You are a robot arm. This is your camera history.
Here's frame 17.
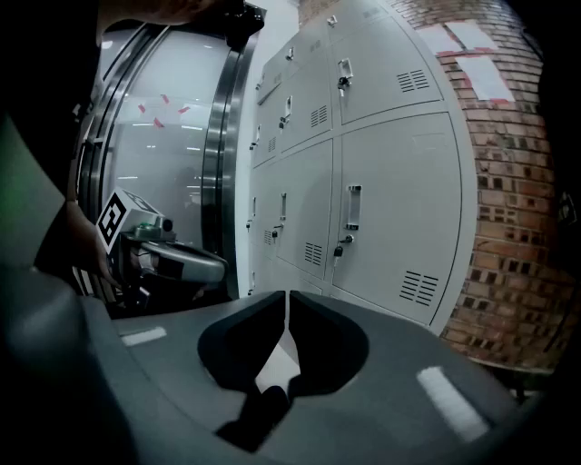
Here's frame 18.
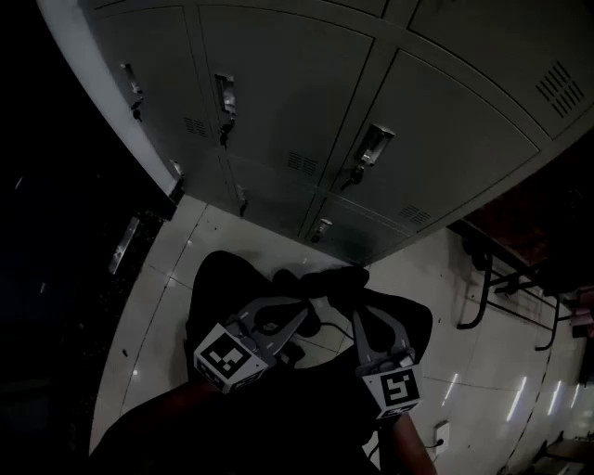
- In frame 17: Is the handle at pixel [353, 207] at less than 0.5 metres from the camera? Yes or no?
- yes
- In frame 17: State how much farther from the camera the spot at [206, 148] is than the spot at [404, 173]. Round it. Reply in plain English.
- Taking the spot at [404, 173] as the reference, the spot at [206, 148] is farther away by 0.55 metres.
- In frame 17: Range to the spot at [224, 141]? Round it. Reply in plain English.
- The spot at [224, 141] is at a depth of 0.82 metres.
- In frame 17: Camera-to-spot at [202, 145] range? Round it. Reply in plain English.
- The spot at [202, 145] is at a depth of 0.76 metres.
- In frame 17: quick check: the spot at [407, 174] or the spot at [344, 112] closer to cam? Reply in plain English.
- In the depth comparison of the spot at [407, 174] and the spot at [344, 112], the closer one is the spot at [407, 174].
